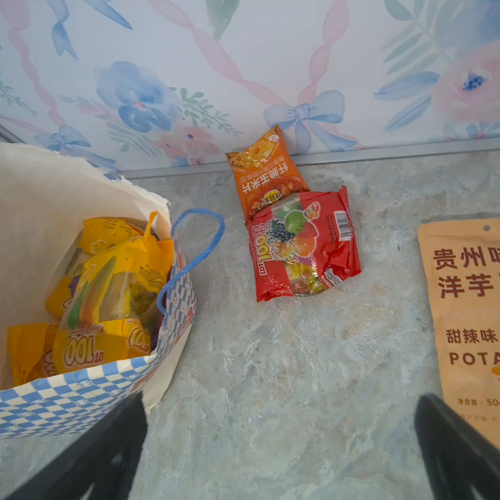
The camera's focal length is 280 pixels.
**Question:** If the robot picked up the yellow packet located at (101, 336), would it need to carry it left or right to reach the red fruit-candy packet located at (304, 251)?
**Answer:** Right

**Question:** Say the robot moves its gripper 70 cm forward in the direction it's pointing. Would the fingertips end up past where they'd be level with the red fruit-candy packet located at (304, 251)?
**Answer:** Yes

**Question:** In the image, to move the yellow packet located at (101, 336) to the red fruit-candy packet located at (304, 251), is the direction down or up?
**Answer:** Up

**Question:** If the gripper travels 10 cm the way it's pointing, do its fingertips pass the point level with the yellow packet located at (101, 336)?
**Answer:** No

